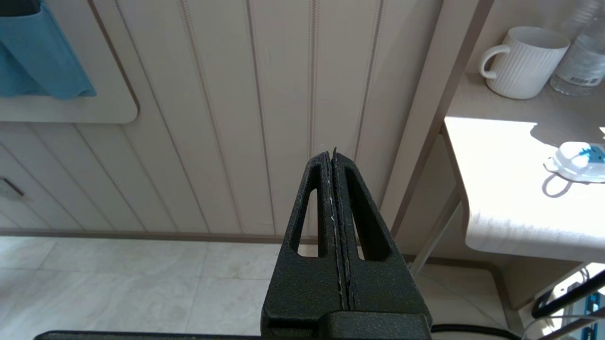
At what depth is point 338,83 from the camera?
2.200 ft

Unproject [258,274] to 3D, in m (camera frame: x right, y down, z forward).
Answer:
(-0.165, 0.344, 1.070)

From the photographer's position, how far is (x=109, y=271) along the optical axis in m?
1.090

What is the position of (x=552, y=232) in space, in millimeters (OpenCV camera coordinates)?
(301, 70, 381)

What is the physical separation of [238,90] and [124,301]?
0.829 meters

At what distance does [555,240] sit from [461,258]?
2.605 feet

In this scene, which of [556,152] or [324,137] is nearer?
[556,152]

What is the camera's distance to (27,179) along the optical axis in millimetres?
951

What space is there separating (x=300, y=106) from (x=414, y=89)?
0.253 m

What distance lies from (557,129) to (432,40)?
0.250m

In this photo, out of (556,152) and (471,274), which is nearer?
(556,152)

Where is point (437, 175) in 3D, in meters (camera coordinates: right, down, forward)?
(0.347, 0.000, 0.821)

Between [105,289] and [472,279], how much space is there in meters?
1.261

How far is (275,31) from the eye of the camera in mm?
591

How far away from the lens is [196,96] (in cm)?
70.6

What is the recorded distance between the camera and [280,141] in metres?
0.801

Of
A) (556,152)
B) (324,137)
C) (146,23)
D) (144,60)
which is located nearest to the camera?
(556,152)

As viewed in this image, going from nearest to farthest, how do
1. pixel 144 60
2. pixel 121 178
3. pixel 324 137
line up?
pixel 144 60
pixel 324 137
pixel 121 178

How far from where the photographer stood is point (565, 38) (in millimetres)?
501

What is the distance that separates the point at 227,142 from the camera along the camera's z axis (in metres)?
0.809

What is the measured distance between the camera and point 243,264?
109.4 centimetres

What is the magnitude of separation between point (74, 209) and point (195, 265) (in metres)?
0.454

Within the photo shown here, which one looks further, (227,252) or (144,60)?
(227,252)
